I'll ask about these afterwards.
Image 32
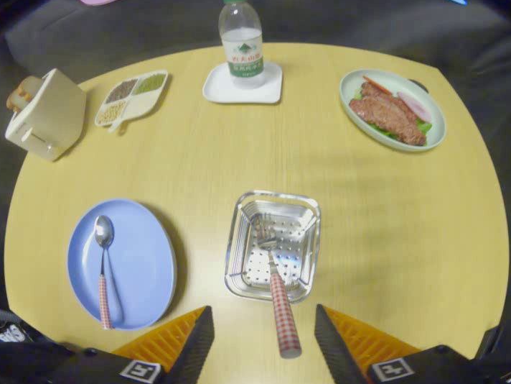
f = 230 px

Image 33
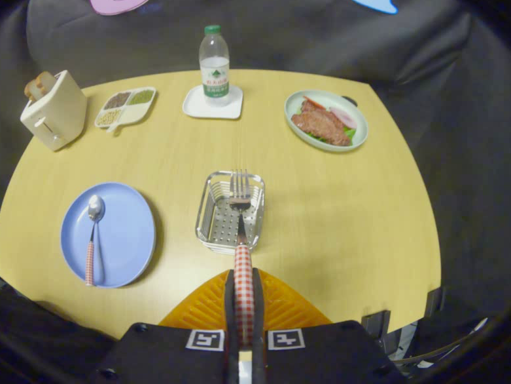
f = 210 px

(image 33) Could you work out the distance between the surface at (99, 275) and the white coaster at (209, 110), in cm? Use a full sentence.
Between the surface at (99, 275) and the white coaster at (209, 110), the distance is 45.2 cm.
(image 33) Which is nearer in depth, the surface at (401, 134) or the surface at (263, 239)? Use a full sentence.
Of the surface at (401, 134) and the surface at (263, 239), the shallower in depth is the surface at (263, 239).
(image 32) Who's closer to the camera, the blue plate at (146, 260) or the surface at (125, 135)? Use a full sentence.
Between the blue plate at (146, 260) and the surface at (125, 135), the lens is nearest to the blue plate at (146, 260).
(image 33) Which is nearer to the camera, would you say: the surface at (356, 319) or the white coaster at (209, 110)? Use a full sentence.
Of the surface at (356, 319) and the white coaster at (209, 110), the camera is closer to the surface at (356, 319).
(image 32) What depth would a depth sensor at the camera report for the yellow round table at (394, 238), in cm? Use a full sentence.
The yellow round table at (394, 238) sits 27.8 cm from the camera.
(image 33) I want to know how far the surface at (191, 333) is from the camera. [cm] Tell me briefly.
The depth at the surface at (191, 333) is 6.3 cm.
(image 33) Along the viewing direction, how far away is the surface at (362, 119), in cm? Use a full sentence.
The estimated depth of the surface at (362, 119) from the camera is 45.0 cm.
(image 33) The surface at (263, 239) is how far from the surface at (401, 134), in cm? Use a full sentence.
Taking depth into account, the surface at (401, 134) and the surface at (263, 239) are 50.4 cm apart.
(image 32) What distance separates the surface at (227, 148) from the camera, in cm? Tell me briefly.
The surface at (227, 148) sits 35.6 cm from the camera.
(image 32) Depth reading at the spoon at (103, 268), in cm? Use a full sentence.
The spoon at (103, 268) appears at a camera distance of 28.9 cm.
